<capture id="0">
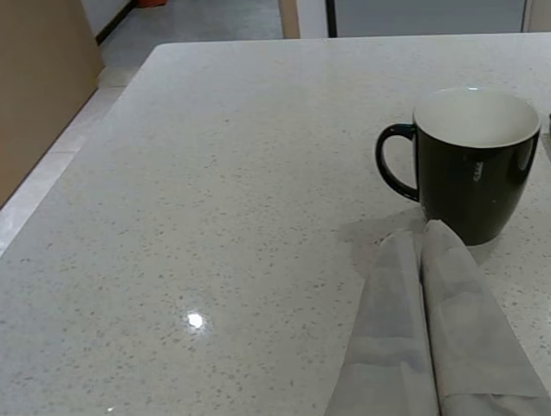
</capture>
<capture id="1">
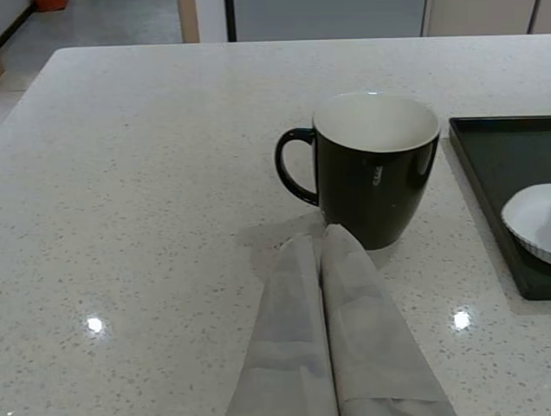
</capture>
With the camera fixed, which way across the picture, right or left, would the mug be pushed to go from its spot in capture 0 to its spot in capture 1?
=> left
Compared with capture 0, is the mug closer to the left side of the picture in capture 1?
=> yes
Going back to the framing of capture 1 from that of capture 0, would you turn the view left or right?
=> right
